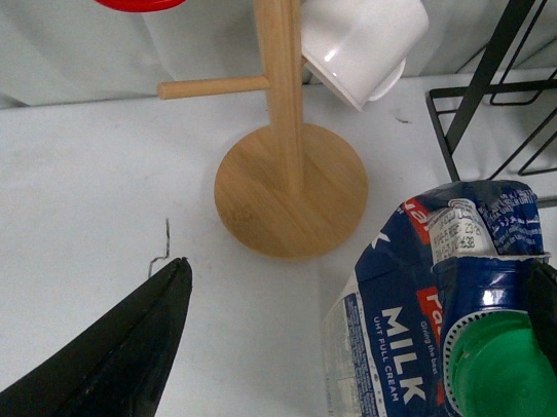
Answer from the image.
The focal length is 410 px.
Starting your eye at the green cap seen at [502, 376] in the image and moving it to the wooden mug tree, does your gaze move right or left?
Left
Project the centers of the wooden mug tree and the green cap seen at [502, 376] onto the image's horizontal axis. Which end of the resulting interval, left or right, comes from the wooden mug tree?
Left
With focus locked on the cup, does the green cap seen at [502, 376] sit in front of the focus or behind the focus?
In front of the focus
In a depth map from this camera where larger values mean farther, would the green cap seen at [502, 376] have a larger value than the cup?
No
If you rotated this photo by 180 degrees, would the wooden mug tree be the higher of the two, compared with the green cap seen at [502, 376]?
No
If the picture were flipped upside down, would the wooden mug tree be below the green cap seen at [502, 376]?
Yes
